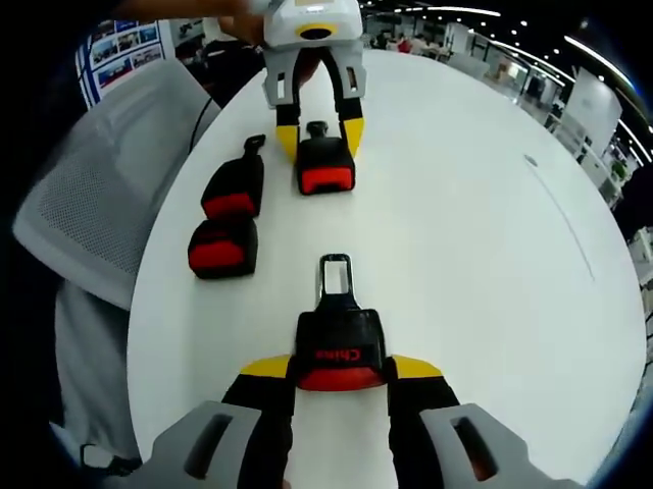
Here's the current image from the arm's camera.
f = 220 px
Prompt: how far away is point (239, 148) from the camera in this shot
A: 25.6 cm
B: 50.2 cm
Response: A: 25.6 cm

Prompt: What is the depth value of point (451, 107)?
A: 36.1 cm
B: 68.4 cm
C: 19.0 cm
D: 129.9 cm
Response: A: 36.1 cm

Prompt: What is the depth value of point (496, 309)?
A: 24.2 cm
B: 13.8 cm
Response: B: 13.8 cm

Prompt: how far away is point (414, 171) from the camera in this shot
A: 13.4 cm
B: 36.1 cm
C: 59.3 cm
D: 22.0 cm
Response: D: 22.0 cm

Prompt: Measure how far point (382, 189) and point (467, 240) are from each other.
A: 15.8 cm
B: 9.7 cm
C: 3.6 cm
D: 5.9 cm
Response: B: 9.7 cm

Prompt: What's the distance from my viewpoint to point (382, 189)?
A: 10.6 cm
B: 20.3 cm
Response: B: 20.3 cm

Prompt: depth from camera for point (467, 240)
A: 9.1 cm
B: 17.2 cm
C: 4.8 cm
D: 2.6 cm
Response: B: 17.2 cm

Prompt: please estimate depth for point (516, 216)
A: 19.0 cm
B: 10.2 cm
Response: A: 19.0 cm

